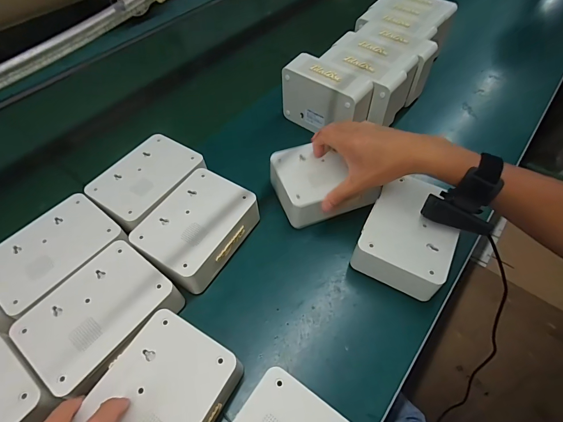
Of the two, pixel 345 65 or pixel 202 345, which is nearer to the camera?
pixel 202 345

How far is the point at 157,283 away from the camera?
14.01 inches

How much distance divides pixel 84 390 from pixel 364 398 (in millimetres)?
274

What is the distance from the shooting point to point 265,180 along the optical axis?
0.507m

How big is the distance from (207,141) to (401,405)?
0.578 metres

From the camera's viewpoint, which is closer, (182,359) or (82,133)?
(182,359)

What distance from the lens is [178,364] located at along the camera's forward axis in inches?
12.19

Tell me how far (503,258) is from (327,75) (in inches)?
30.46

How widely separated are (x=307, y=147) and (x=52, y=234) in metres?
0.349

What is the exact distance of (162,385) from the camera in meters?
0.299

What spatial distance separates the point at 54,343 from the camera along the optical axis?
12.44 inches

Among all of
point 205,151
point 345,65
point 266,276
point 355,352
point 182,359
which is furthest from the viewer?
point 205,151

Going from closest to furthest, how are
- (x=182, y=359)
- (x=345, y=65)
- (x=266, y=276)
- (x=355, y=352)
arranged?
(x=182, y=359) < (x=355, y=352) < (x=266, y=276) < (x=345, y=65)

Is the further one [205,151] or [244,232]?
[205,151]

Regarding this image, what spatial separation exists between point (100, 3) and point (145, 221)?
66.2 centimetres

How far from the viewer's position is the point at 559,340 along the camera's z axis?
642mm

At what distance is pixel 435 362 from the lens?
2.517ft

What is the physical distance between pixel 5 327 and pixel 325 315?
340 millimetres

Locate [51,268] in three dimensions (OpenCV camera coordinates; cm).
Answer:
(-26.2, 6.5, 36.5)

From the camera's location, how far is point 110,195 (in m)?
0.426

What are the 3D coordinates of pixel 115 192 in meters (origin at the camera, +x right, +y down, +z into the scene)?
(-0.223, -0.024, 0.429)

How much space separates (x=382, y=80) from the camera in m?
0.481

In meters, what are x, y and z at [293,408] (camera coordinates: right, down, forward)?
(0.011, 0.177, 0.287)
